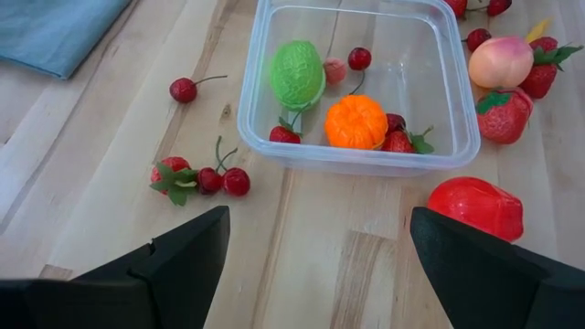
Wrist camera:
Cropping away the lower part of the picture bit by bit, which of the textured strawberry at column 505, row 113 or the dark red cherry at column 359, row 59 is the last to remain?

the dark red cherry

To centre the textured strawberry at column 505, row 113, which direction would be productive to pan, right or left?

right

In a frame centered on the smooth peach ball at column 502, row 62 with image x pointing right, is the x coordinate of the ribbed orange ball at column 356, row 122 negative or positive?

negative

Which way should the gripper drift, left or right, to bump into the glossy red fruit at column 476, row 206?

right

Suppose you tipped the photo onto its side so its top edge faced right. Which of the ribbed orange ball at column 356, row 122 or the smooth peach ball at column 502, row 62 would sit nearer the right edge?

the smooth peach ball

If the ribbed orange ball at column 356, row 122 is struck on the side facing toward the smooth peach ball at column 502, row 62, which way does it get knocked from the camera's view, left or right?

left

